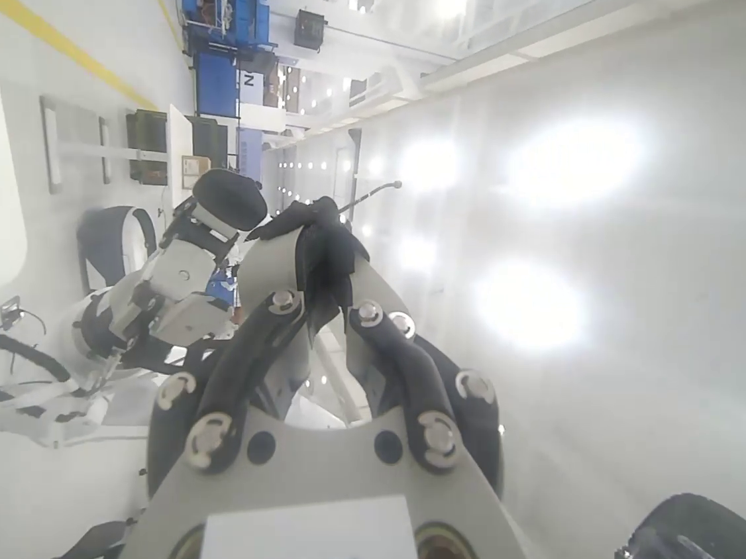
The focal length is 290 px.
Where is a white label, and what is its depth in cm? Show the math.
Location: (359, 544)
Edges: (203, 542), (414, 542)
Apparent size = 414 - 203 = 211 px
True size: about 3.5 cm
Depth = focal length * true size / apparent size = 290 * 3.5 / 211 = 4.8 cm
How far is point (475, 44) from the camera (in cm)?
515.3
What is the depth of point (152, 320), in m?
0.198
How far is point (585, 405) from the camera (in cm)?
381.7
